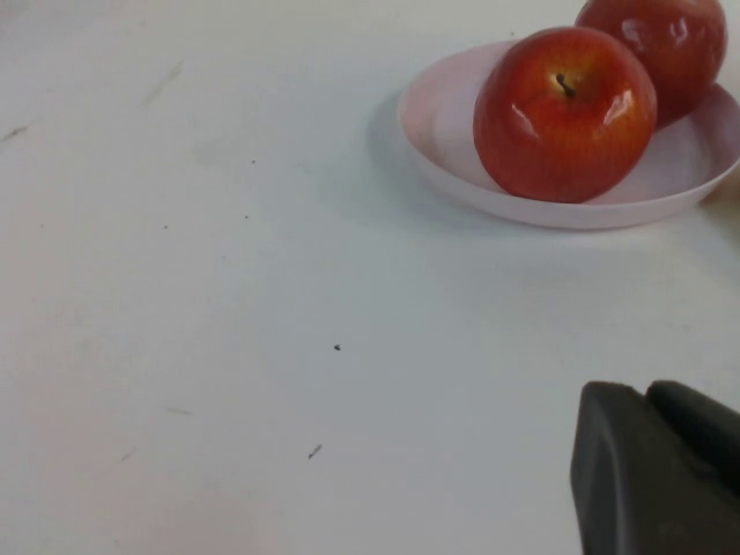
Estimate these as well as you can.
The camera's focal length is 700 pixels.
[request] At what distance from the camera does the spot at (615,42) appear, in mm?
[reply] Its depth is about 309mm.
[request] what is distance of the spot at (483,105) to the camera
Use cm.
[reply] 32cm, roughly.
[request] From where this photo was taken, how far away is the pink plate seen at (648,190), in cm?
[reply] It's 36cm away.
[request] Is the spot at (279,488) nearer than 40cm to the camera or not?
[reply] yes
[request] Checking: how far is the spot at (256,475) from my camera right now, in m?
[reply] That's 0.25m.
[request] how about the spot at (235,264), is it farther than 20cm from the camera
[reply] yes
